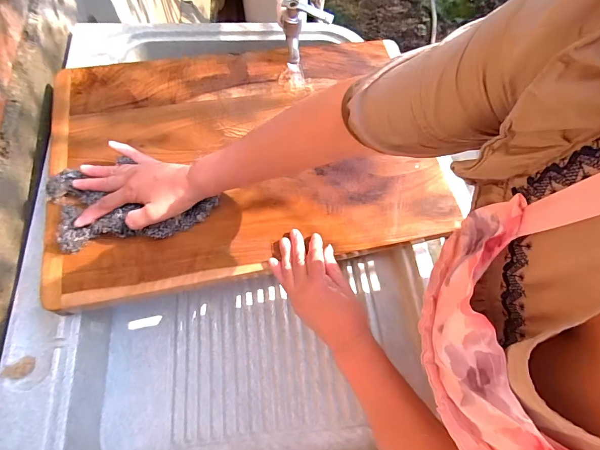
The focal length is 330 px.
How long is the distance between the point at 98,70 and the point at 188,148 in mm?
219

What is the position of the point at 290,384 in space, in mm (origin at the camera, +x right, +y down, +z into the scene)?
(-14, 224, 469)

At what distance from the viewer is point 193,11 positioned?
1812mm

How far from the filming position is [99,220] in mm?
419

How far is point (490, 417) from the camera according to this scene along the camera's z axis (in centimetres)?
22.4

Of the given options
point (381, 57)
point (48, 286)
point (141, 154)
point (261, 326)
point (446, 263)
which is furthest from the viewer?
point (381, 57)

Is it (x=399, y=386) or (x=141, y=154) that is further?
(x=141, y=154)

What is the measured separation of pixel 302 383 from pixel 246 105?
17.04 inches

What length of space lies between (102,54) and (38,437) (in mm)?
616

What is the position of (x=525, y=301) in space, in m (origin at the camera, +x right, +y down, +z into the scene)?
(0.148, 0.050, 0.218)

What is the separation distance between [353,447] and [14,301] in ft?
1.55

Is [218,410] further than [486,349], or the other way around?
[218,410]

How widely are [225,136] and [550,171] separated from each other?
42.9cm

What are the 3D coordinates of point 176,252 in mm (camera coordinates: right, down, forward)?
(-162, 36, 436)

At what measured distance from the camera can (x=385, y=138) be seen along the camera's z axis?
29.6 cm

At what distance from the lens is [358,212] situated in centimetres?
48.8

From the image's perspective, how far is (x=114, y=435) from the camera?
1.465 feet

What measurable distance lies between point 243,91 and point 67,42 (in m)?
0.39

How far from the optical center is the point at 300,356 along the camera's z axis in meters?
0.48

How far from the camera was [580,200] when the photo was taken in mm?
177

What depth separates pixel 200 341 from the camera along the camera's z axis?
0.50m

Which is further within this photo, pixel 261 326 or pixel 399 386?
pixel 261 326

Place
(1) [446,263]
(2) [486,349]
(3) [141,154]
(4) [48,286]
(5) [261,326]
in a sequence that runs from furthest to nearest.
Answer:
(5) [261,326], (3) [141,154], (4) [48,286], (1) [446,263], (2) [486,349]
